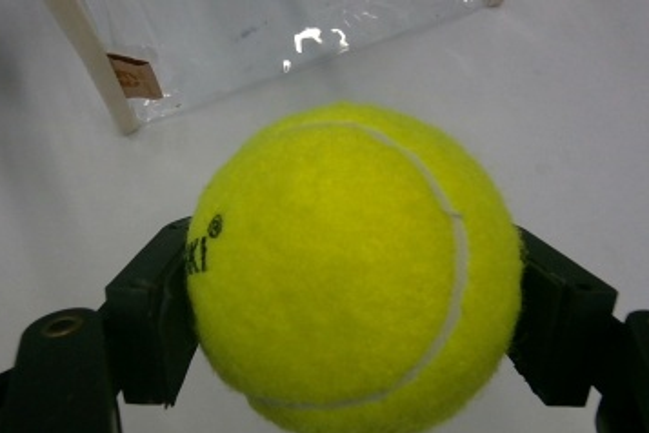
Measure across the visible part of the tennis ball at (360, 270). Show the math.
Actual span ≈ 5.9 cm
Edges: (188, 270), (520, 270)
Apparent span = 520 - 188 = 332 px
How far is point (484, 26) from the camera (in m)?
0.249
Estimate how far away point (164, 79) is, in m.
0.232
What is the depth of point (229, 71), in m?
0.235
